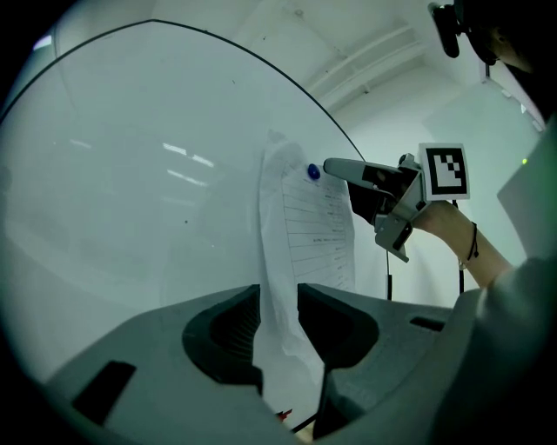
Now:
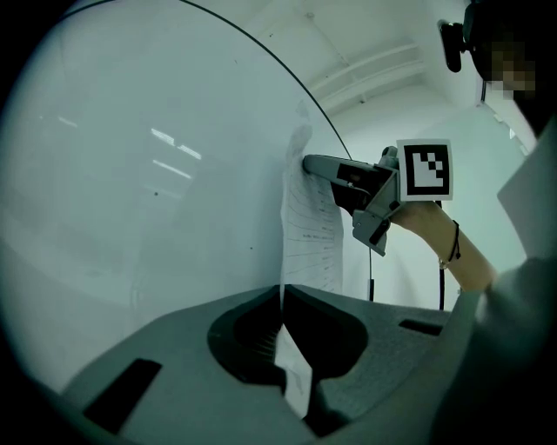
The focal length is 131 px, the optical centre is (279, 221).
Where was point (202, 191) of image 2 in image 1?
[217, 198]
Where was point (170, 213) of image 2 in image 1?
[188, 221]
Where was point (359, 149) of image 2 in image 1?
[368, 144]
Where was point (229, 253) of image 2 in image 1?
[246, 254]
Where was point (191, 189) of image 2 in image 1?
[207, 197]
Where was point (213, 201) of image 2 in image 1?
[228, 206]
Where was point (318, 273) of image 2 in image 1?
[333, 270]
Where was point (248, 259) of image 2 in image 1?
[264, 259]
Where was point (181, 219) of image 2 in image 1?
[199, 225]
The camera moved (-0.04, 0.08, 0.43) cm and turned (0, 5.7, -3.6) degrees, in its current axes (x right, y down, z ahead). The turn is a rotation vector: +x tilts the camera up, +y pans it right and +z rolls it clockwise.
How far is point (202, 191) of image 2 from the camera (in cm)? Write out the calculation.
In image 1: (217, 198)
Lens distortion: too large to triangulate
Depth ≈ 8.8 cm
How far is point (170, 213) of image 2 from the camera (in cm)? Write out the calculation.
In image 1: (188, 221)
Lens distortion: too large to triangulate
Depth ≈ 7.0 cm
